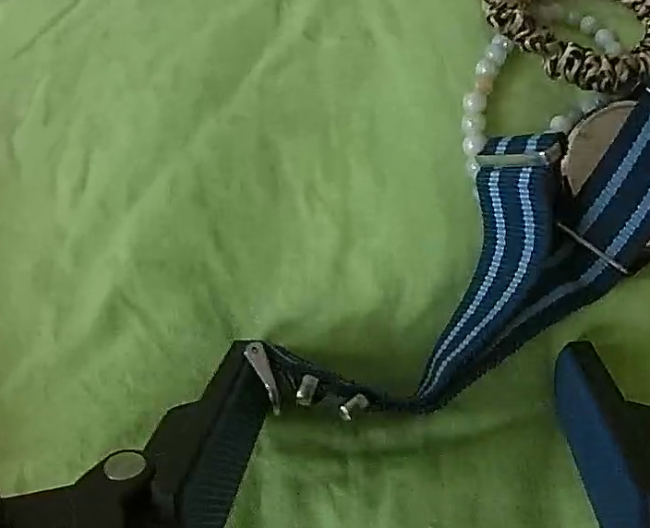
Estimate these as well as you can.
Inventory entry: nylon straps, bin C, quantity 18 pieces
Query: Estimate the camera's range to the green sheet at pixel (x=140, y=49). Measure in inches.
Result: 6.1 inches.
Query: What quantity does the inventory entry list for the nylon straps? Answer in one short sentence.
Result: The entry lists 18 pieces.
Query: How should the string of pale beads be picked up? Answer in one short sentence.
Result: Lift it gently without pulling hard, so the string doesn't snap.
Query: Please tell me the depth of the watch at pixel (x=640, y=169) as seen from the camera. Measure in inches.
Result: 4.5 inches.
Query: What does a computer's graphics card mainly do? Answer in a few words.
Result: Renders images for display
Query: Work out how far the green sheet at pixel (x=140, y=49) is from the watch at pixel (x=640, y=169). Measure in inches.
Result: 5.6 inches.
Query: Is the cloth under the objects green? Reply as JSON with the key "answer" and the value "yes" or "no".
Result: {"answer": "yes"}
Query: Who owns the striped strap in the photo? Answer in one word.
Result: Unknown
